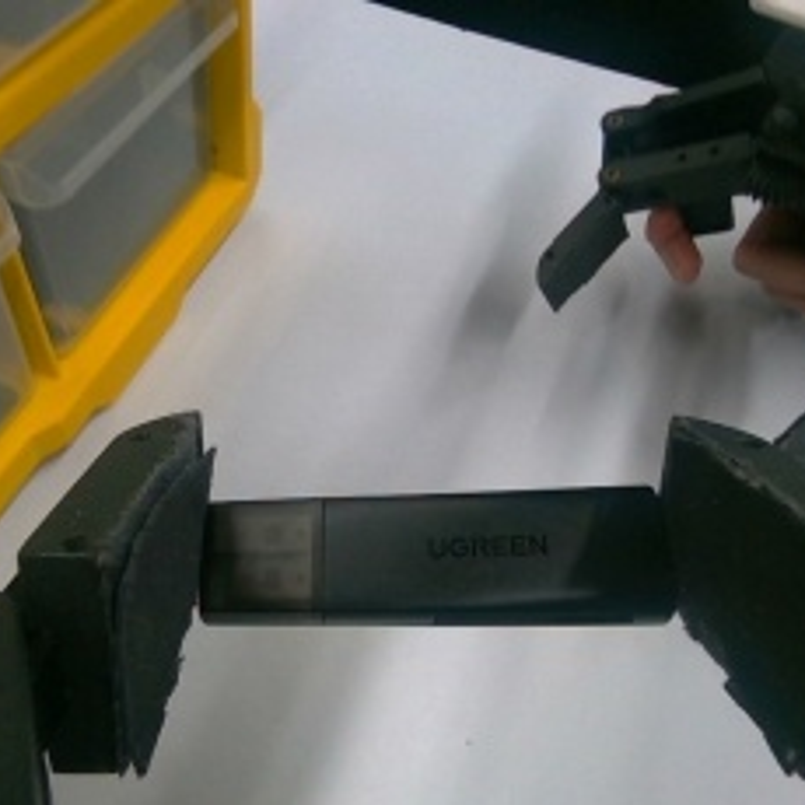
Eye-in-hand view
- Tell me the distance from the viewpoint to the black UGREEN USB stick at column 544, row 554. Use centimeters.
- about 8.6 centimeters
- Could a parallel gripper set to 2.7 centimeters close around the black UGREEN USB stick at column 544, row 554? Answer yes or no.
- yes
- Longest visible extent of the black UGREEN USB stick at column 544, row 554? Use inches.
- about 2.1 inches
